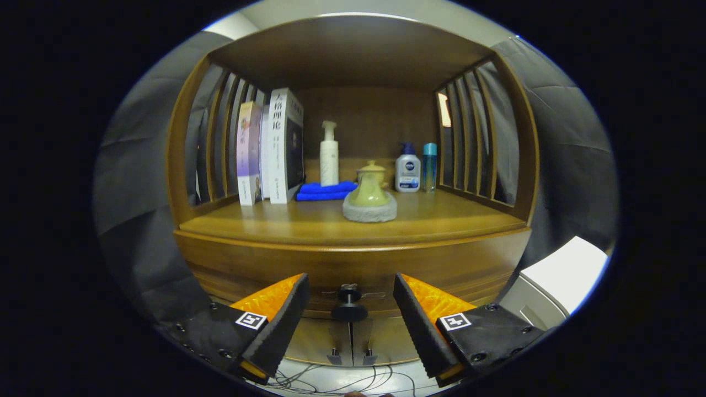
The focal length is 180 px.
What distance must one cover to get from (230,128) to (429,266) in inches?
17.78

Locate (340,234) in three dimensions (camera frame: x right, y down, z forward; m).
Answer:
(-0.017, 0.034, 0.187)

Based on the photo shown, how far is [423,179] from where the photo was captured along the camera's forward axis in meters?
0.441

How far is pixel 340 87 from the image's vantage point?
42.9 cm

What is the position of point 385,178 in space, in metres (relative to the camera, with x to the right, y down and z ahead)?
(0.078, -0.087, 0.496)

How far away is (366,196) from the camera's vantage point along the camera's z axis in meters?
0.225

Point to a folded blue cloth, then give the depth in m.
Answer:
(319,189), 0.345 m

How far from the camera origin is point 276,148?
0.955ft

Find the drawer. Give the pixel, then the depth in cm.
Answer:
[353, 271], 17.0 cm

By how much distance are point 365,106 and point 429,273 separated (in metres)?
0.501

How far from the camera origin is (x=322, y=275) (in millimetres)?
170

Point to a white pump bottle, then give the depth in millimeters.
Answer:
(329,154), 386 millimeters

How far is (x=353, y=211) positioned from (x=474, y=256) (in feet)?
0.541

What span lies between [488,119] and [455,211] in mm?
228

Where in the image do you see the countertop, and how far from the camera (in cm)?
(309, 224), 21.6 cm

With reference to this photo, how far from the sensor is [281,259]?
0.164 m

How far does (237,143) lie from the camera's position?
0.266 metres

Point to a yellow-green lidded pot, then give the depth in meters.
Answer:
(370, 191), 0.227 meters

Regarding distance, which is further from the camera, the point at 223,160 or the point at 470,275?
the point at 223,160

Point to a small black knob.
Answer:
(349, 303)

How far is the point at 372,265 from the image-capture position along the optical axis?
16.9 centimetres

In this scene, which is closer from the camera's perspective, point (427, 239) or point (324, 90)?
point (427, 239)

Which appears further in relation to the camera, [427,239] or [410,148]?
[410,148]
